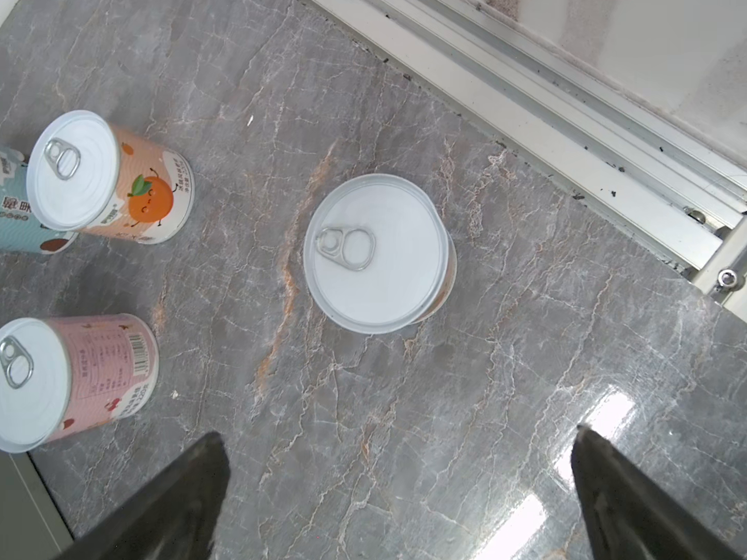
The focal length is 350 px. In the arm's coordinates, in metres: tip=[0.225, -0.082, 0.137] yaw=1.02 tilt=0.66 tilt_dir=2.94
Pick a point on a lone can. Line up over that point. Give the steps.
Lone can: at (376, 253)
Where the gripper would land: (450, 370)
Offset right in the image ≈ -0.028 m
Offset up in the image ≈ 0.063 m
Image right, in the arm's axes = (cos(yaw), sin(yaw)) = (cos(1.02), sin(1.02)) = (0.523, 0.852)
Image up, in the arm's axes = (-sin(yaw), cos(yaw)) = (-0.852, 0.523)
Move = offset right × image right + offset up × image up = -0.028 × (0.523, 0.852) + 0.063 × (-0.852, 0.523) = (-0.068, 0.009) m
Target = tip + move = (0.225, -0.082) + (-0.068, 0.009) = (0.157, -0.073) m
Distance to move = √((-0.068)² + 0.009²) = 0.069 m
Already lined up (within 0.02 m)? 0.069 ≥ 0.02, so no
